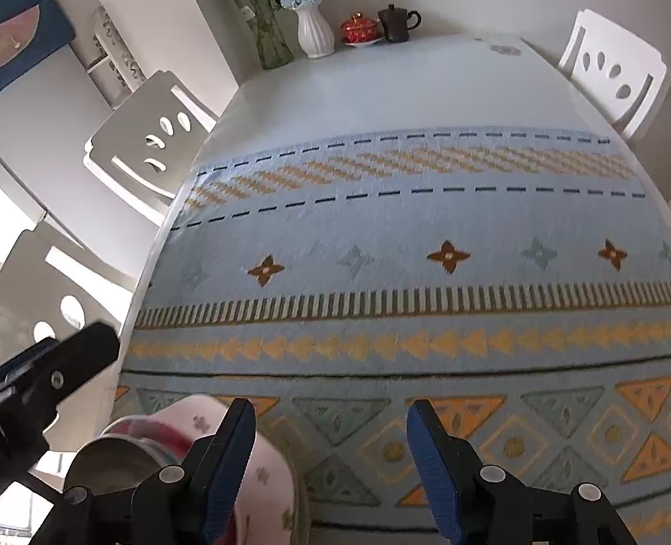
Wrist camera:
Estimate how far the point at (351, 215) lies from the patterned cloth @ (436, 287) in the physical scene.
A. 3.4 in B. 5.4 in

B

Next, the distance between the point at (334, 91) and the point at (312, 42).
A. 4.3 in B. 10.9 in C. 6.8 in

B

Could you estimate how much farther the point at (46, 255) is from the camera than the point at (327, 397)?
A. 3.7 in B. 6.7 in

A

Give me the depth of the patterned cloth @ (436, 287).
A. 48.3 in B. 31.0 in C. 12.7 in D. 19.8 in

C

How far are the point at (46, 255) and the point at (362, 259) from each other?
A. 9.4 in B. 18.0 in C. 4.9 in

B

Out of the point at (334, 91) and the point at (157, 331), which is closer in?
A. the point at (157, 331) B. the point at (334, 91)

A

